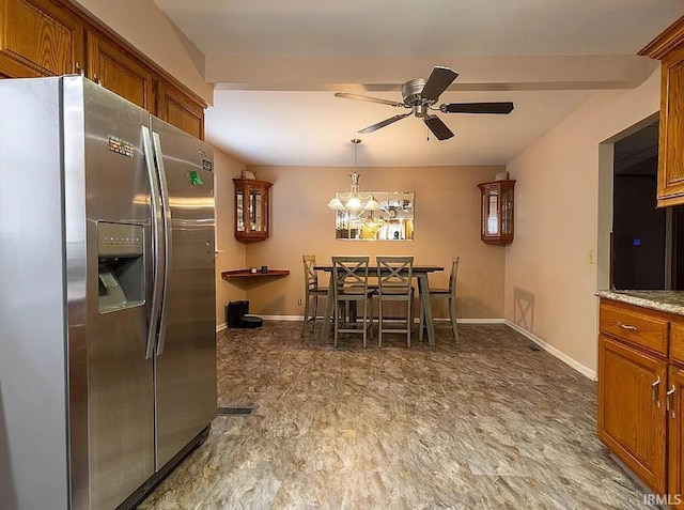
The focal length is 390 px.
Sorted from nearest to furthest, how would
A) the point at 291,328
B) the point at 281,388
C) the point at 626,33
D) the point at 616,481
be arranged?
the point at 616,481
the point at 626,33
the point at 281,388
the point at 291,328

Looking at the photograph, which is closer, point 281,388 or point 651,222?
point 281,388

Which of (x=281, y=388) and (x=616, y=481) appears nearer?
(x=616, y=481)

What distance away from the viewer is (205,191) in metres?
2.13

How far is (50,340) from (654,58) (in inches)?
120

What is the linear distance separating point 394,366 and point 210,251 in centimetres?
232

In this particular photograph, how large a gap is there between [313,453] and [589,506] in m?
1.33

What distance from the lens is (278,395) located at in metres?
3.03

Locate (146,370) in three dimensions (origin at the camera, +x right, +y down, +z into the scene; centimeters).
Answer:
(-84, 50, 168)

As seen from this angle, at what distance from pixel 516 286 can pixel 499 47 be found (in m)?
3.65

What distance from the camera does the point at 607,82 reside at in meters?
2.75

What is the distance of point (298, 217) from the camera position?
619cm

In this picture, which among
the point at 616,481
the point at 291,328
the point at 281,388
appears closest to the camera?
the point at 616,481

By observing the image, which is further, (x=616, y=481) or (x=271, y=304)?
(x=271, y=304)

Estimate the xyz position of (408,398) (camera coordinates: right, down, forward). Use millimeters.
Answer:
(511, 1096, 2977)

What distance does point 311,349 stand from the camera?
14.6 ft

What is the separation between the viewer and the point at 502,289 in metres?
5.98

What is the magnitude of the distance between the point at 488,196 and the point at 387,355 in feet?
9.83

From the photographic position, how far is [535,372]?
140 inches

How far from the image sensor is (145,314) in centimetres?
166

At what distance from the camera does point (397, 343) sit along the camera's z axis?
15.4ft

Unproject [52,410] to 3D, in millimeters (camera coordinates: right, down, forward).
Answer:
(-988, 529, 1328)

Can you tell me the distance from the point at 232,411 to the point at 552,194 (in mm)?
3872
